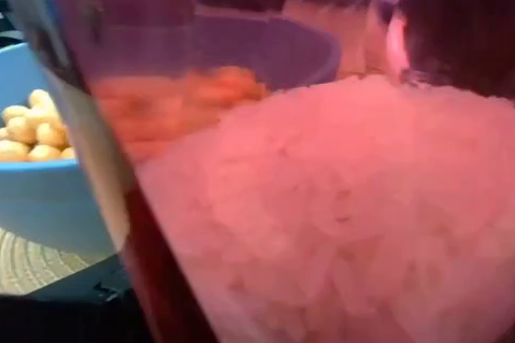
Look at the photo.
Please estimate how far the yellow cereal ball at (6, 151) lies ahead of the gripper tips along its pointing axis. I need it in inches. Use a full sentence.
The along-axis distance from the fingertips to the yellow cereal ball at (6, 151) works out to 1.1 in.
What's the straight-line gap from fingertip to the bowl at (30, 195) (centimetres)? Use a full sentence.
The straight-line distance between the gripper tips and the bowl at (30, 195) is 8.6 cm.
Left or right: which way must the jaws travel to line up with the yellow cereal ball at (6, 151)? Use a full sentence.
The side of the gripper that the yellow cereal ball at (6, 151) is on is the left.
